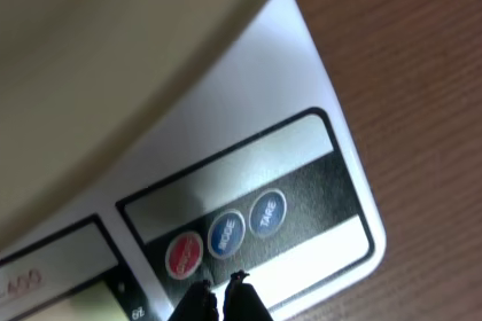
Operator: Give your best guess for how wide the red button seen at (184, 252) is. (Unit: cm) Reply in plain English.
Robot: In reality, the red button seen at (184, 252) is 1cm wide.
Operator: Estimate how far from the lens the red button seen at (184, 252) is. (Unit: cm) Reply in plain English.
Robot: Measured from the camera, the red button seen at (184, 252) is 11cm away.
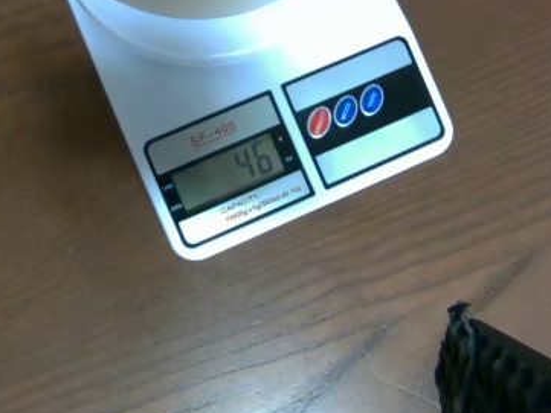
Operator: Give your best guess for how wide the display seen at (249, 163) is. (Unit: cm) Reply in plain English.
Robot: In reality, the display seen at (249, 163) is 2cm wide.
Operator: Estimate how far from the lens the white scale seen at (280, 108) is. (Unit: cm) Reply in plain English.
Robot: Measured from the camera, the white scale seen at (280, 108) is 24cm away.
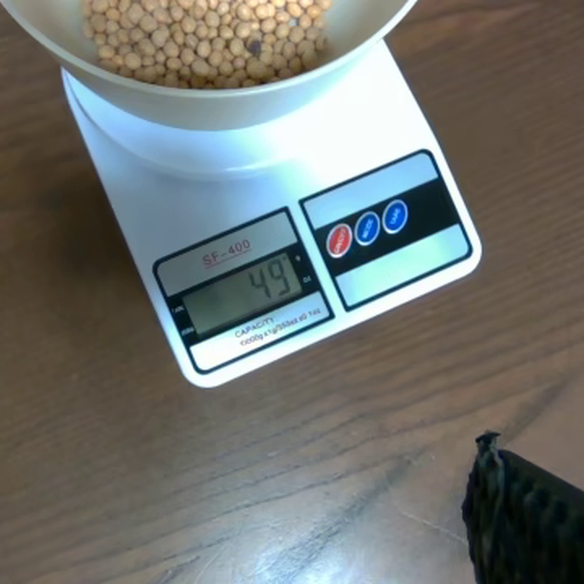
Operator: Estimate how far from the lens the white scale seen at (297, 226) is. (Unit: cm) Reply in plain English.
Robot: Measured from the camera, the white scale seen at (297, 226) is 24cm away.
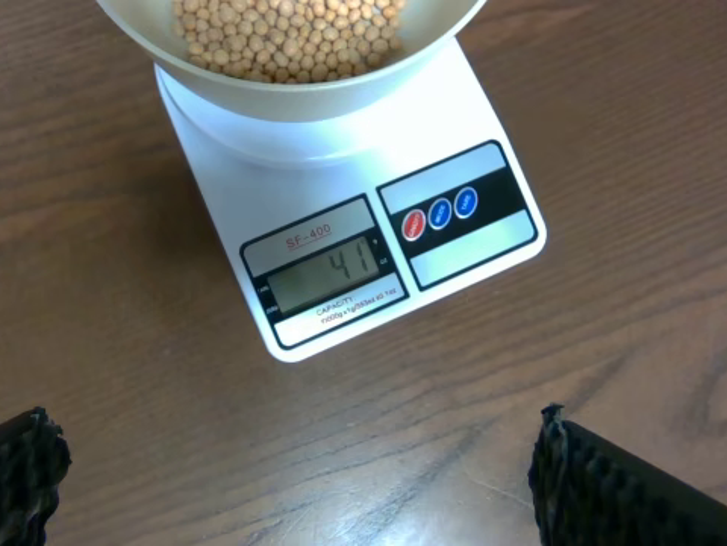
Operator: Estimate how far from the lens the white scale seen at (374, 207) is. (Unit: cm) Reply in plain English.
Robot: Measured from the camera, the white scale seen at (374, 207) is 24cm away.
